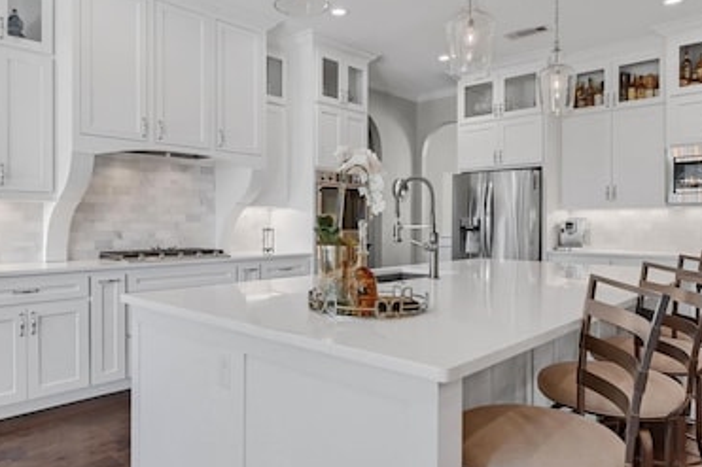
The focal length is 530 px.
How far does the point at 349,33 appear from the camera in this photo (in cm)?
471

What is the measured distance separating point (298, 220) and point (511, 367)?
9.77 feet

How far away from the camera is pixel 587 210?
566cm

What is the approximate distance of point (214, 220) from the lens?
4.75m

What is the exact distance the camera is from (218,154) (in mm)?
4210

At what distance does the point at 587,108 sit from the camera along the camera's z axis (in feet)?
17.6

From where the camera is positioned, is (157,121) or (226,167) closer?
(157,121)

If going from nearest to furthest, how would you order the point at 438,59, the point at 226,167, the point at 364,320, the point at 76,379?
1. the point at 364,320
2. the point at 76,379
3. the point at 226,167
4. the point at 438,59

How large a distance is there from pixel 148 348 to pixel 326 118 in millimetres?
3397

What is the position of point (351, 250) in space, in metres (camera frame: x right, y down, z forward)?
(0.00, 0.05, 1.73)

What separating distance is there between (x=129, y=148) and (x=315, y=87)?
1.87 metres

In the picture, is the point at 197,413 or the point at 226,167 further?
the point at 226,167

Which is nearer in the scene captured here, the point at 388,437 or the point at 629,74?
the point at 388,437

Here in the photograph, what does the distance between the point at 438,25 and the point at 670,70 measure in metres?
2.11

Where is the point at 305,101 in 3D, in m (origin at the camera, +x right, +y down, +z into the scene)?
(-0.43, -1.23, 4.89)

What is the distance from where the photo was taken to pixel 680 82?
4.78 meters

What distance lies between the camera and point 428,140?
7.26m

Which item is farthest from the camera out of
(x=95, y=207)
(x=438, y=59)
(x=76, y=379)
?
(x=438, y=59)

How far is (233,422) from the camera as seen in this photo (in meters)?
1.61

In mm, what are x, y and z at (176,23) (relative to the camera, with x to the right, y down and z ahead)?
(-1307, -1568, 3874)

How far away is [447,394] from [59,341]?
292cm

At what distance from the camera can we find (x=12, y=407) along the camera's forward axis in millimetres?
3060

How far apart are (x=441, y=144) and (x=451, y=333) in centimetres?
624
